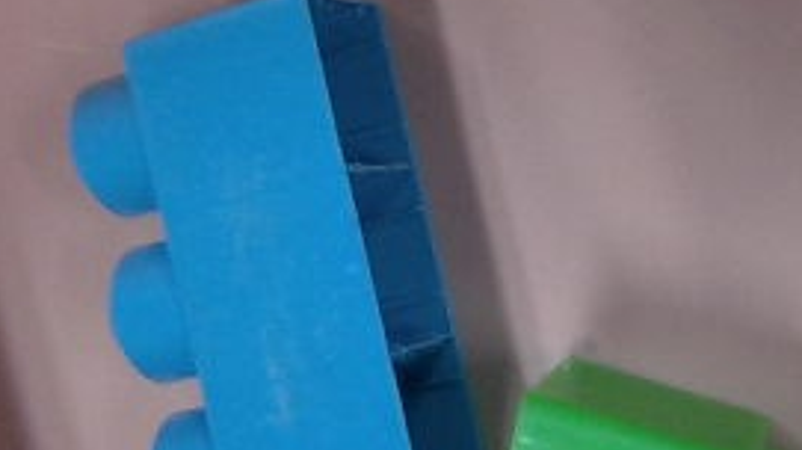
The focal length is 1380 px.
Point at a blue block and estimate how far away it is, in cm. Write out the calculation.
Pixel: (288, 291)
Opposite edges: (113, 323), (432, 247)
Size in the image = √((432 - 113)² + (323 - 247)²) = 328 px
Real size ≈ 5.9 cm
Distance from the camera = focal length · real size / size in the image = 1380 · 5.9 / 328 = 24.8 cm
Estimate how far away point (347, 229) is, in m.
0.229
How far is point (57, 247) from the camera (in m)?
0.287
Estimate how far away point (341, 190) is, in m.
0.228
